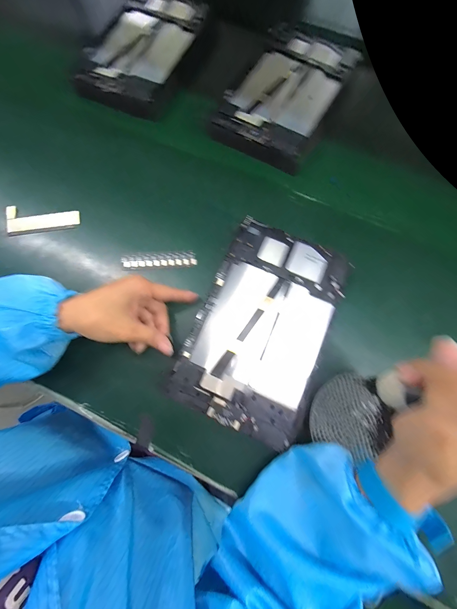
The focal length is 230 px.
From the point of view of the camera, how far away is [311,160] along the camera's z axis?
348 millimetres

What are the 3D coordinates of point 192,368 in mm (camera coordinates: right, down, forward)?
(-41, 74, 267)

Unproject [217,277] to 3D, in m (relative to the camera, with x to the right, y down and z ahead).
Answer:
(-0.014, -0.033, 0.289)

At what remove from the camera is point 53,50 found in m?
0.471

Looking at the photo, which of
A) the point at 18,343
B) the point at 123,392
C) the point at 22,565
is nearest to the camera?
the point at 22,565

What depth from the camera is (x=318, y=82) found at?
367mm

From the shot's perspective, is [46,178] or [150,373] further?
[46,178]

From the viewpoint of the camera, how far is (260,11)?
0.679 metres

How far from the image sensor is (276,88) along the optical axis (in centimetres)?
36.6

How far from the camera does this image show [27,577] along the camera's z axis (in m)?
0.162

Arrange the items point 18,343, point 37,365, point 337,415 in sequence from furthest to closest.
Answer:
point 337,415 → point 37,365 → point 18,343

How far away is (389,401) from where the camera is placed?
0.209 metres

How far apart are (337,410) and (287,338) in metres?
0.105

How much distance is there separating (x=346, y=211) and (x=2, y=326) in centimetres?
43.4

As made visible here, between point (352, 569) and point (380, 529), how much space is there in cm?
4.5

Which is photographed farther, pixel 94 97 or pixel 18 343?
pixel 94 97

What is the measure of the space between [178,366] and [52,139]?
0.663 m

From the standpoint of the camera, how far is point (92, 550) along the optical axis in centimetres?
19.4

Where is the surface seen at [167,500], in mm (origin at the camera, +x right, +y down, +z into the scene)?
(-76, 245, 293)

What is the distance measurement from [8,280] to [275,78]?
18.29 inches

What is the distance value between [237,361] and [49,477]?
0.233 m

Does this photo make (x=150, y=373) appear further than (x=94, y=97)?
No

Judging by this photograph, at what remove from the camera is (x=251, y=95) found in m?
0.358
